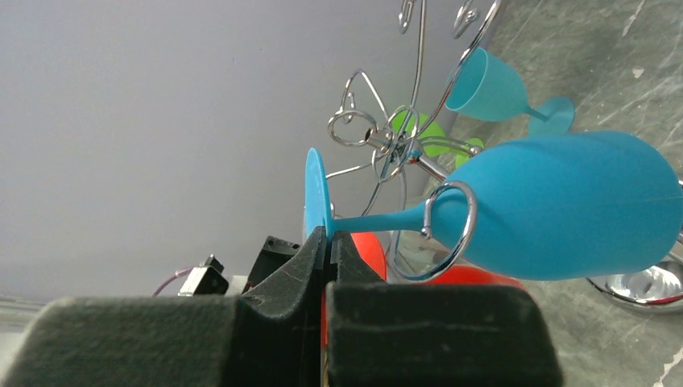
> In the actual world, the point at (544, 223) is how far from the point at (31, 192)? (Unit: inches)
roughly 30.8 in
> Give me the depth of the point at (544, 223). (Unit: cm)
roughly 15.0 cm
